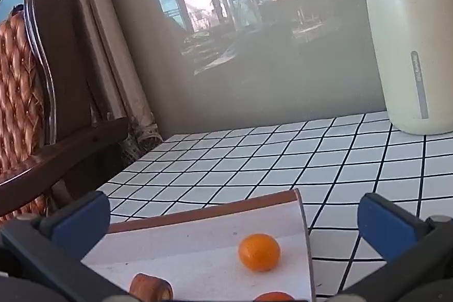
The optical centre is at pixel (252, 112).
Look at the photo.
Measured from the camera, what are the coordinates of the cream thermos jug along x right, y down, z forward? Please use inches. (7.9, -3.1, 15.1)
